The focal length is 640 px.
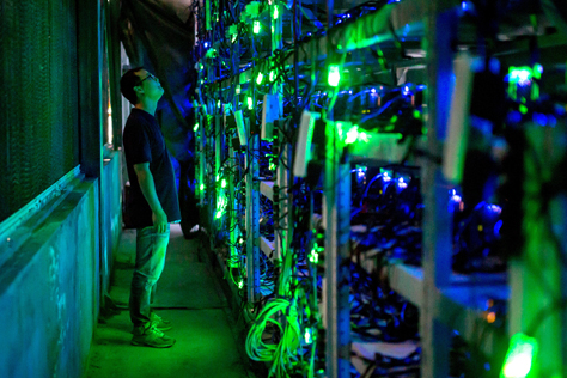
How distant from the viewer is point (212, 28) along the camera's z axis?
645 centimetres

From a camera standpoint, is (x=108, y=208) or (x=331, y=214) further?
(x=108, y=208)

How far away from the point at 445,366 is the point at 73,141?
3.87 metres

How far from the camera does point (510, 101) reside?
1373 mm

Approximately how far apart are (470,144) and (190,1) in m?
8.24

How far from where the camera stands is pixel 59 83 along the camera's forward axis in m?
3.99

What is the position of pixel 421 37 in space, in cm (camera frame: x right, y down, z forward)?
(43, -48, 203)

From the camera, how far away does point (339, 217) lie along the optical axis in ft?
6.92

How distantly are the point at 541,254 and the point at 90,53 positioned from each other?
456 centimetres

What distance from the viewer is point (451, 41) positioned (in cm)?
142

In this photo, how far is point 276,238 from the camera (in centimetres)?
330

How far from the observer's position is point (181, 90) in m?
8.79

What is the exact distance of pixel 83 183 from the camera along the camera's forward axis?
4.64 m

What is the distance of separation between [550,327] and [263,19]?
286cm

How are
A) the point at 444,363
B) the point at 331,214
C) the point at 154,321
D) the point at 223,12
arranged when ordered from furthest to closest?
the point at 223,12
the point at 154,321
the point at 331,214
the point at 444,363

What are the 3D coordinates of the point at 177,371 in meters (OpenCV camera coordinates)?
(-0.65, 1.11, 3.91)

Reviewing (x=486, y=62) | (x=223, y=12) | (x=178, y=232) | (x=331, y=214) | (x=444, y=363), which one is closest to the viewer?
(x=486, y=62)

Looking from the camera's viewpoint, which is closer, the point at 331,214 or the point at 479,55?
the point at 479,55

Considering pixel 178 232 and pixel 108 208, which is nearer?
pixel 108 208

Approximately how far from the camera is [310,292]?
2.55 metres

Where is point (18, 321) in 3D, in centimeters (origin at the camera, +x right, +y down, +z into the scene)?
(-76, 38, 184)

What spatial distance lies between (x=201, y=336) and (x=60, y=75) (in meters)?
2.03

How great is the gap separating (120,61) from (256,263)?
20.1 ft
